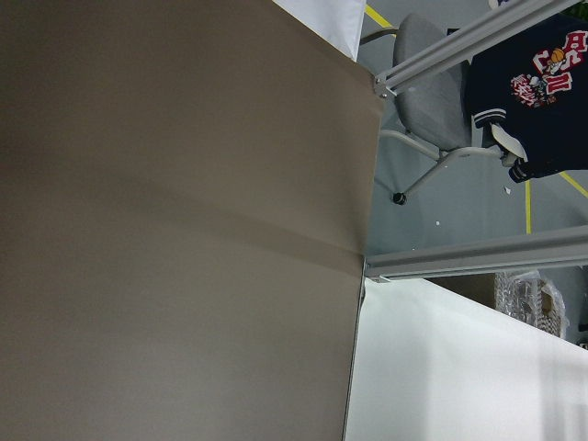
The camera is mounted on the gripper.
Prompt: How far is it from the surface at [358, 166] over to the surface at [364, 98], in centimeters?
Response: They're about 11.7 centimeters apart.

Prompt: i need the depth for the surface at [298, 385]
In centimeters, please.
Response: Around 49.6 centimeters.

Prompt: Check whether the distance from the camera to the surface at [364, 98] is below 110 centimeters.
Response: yes

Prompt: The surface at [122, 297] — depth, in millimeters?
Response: Roughly 400 millimeters from the viewpoint.

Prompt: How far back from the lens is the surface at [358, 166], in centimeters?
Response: Its depth is about 62.5 centimeters.

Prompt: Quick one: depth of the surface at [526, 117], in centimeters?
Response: Roughly 149.5 centimeters from the viewpoint.

